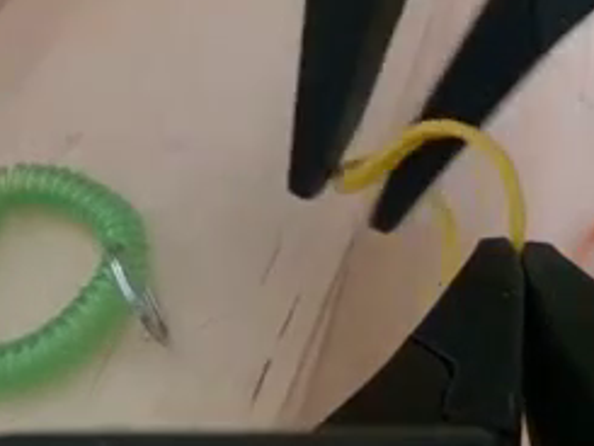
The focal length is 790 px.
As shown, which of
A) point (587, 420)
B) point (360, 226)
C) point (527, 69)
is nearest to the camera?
point (587, 420)

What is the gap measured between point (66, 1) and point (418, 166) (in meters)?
0.15

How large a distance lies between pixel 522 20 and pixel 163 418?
0.367 ft

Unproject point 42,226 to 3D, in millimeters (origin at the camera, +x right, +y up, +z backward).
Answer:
(-56, 0, -193)

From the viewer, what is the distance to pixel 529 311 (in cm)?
8.3

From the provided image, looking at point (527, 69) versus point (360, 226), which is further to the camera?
point (360, 226)

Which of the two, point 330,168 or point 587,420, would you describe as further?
point 330,168

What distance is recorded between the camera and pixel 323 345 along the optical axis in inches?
7.11

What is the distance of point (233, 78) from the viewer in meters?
0.22

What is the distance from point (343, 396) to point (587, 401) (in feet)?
0.37

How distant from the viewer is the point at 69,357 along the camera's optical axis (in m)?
0.18

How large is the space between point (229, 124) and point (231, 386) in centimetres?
6.9

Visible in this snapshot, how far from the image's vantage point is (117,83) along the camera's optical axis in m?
0.21

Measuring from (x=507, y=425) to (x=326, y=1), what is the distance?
0.07 m

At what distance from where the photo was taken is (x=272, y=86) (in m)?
0.21

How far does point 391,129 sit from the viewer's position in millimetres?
210

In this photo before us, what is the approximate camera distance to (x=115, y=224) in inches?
7.44

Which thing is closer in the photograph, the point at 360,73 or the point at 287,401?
the point at 360,73

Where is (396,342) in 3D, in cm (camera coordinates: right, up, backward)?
(2.3, -2.7, -18.1)

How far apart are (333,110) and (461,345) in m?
0.05

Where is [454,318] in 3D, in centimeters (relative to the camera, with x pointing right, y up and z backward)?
(1.6, -1.0, -8.0)

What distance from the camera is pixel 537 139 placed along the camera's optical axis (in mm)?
209

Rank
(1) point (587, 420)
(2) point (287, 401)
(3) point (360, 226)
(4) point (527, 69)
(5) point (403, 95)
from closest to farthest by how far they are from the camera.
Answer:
(1) point (587, 420) < (4) point (527, 69) < (2) point (287, 401) < (3) point (360, 226) < (5) point (403, 95)
